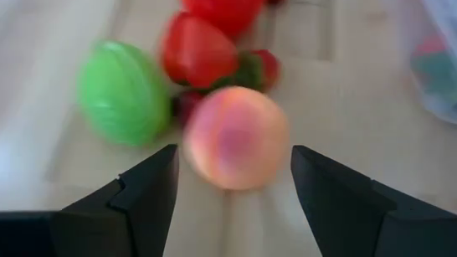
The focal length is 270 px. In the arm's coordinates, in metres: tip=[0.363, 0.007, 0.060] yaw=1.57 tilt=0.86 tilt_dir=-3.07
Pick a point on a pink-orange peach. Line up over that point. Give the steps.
Pink-orange peach: at (236, 147)
Where the gripper would land: (236, 172)
Offset right in the picture ≈ 0.000 m
Offset up in the picture ≈ 0.010 m
Picture right, in the arm's axes = (cos(yaw), sin(yaw)) = (cos(1.57), sin(1.57)) = (0.001, 1.000)
Picture up, in the arm's axes = (-sin(yaw), cos(yaw)) = (-1.000, 0.001)
Move = offset right × picture right + offset up × picture up = 0.000 × (0.001, 1.000) + 0.010 × (-1.000, 0.001) = (-0.010, 0.000) m
Target = tip + move = (0.363, 0.007) + (-0.010, 0.000) = (0.353, 0.007) m
Length of the move = √((-0.010)² + 0.000²) = 0.010 m
Lined up before the move (within 0.02 m)? 0.010 < 0.02, so yes
